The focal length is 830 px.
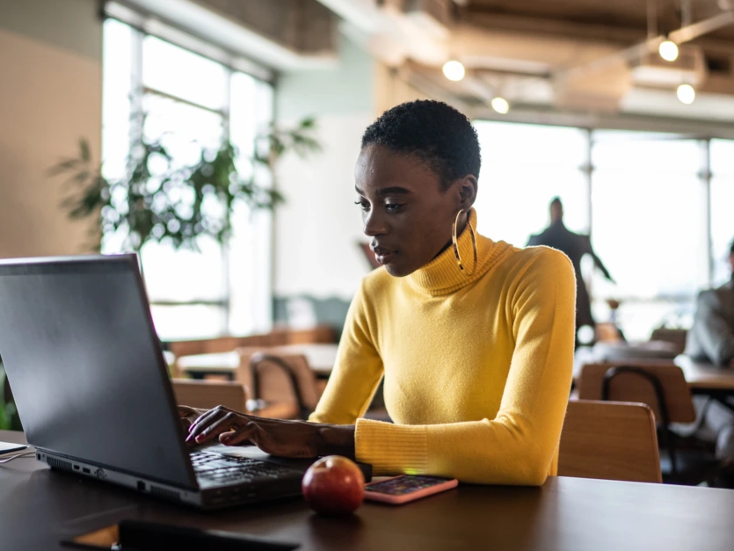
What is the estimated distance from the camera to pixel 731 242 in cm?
416

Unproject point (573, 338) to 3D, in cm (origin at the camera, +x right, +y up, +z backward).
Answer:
(34, -10, -135)

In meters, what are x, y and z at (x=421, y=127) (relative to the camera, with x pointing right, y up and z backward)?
(0.10, 0.26, -1.47)

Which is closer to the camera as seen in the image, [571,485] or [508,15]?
[571,485]

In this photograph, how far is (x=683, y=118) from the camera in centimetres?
978

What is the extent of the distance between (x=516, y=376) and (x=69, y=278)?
27.1 inches

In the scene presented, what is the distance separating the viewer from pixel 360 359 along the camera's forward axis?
1.72 metres

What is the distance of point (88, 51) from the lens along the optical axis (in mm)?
5342

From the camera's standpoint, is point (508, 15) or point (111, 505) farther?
point (508, 15)

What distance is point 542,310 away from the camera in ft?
4.41

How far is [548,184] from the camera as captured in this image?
9.25 meters

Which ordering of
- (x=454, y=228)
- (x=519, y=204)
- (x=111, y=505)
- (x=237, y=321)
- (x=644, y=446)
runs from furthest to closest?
(x=519, y=204), (x=237, y=321), (x=644, y=446), (x=454, y=228), (x=111, y=505)

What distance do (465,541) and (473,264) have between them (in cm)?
72

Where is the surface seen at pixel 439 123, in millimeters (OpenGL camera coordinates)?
(130, 275, -1489)

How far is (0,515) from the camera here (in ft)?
3.28

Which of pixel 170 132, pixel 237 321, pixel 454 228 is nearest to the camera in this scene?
pixel 454 228

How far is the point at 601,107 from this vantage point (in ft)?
26.5

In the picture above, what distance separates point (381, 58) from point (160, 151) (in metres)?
2.68

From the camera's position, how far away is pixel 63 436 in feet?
3.83

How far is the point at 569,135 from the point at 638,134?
0.86m

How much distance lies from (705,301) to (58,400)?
11.5 ft

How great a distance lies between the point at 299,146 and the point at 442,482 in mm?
6153
